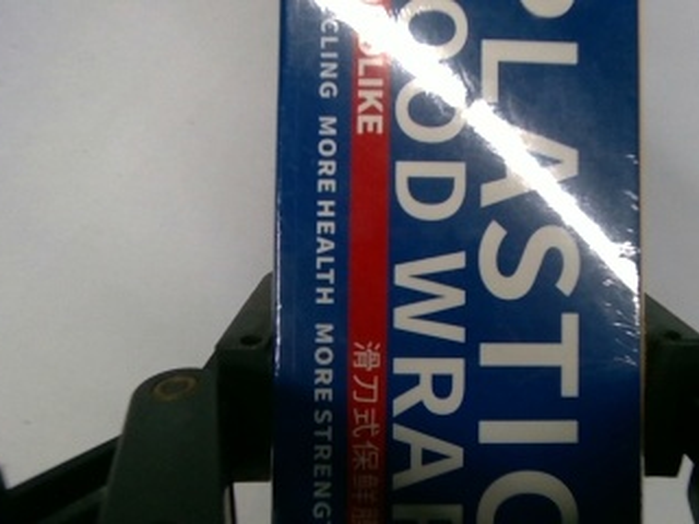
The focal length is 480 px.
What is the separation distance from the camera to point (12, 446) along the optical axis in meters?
0.146

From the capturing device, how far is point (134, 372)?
144mm

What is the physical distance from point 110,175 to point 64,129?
0.74 inches

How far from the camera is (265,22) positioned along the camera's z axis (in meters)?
0.142

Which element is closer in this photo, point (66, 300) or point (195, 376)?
point (195, 376)

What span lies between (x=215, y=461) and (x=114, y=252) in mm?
109

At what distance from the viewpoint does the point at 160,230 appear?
144mm

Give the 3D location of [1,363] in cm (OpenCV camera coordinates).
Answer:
(-10.0, 2.9, 14.6)

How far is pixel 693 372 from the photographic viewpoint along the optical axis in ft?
0.207

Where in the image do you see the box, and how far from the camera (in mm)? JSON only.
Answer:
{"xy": [457, 263], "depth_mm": 56}

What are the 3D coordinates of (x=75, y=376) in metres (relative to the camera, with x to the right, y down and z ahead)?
(-0.079, 0.033, 0.145)

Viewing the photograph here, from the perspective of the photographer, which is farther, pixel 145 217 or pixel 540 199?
pixel 145 217

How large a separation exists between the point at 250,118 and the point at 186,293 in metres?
0.054

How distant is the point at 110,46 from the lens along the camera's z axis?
0.145m

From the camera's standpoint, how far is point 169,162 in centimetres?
14.4

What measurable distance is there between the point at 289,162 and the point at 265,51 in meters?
0.099

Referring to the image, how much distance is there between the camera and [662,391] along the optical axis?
0.211 ft
